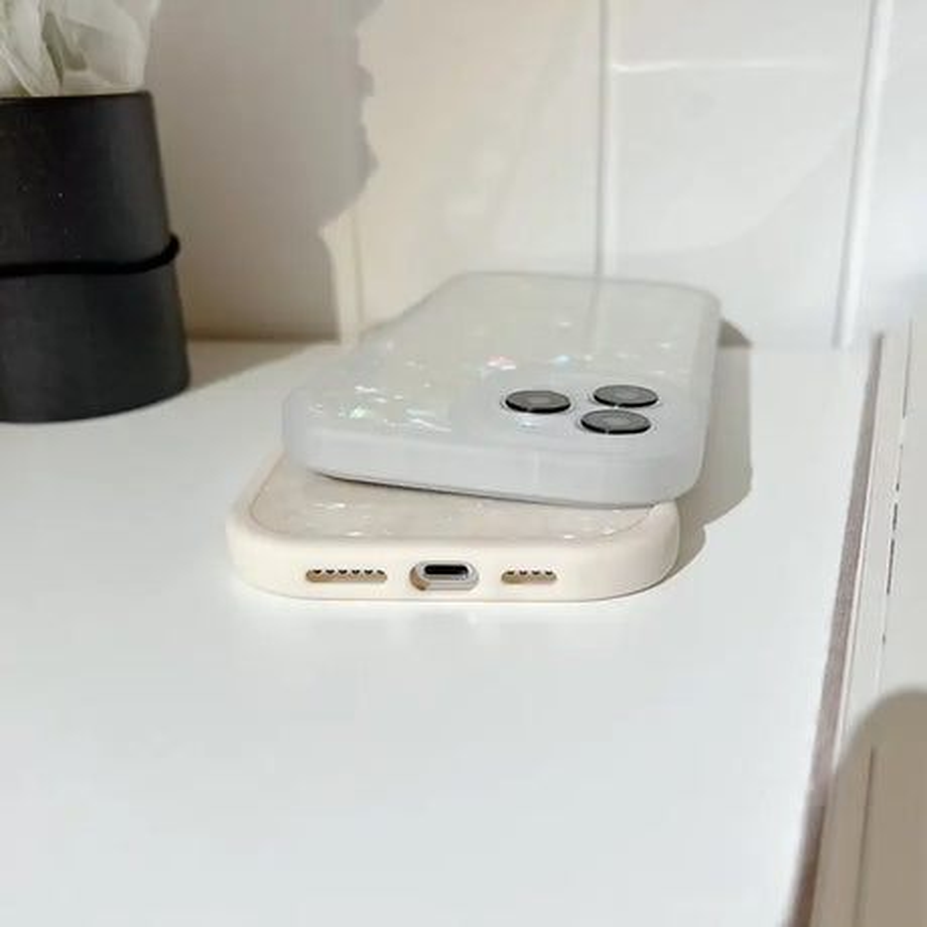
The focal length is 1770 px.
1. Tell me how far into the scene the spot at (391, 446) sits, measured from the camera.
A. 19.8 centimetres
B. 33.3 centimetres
B
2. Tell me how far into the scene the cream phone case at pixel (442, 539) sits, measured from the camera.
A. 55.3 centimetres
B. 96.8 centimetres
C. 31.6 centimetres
C
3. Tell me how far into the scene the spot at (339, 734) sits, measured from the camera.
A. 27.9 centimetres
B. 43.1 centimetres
A
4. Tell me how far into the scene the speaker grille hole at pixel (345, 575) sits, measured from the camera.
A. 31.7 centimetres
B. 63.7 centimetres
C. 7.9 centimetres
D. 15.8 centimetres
A
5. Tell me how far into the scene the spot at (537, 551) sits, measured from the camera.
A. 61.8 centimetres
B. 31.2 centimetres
B
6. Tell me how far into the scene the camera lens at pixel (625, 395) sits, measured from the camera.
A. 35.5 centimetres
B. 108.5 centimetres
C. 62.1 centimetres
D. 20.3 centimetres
A
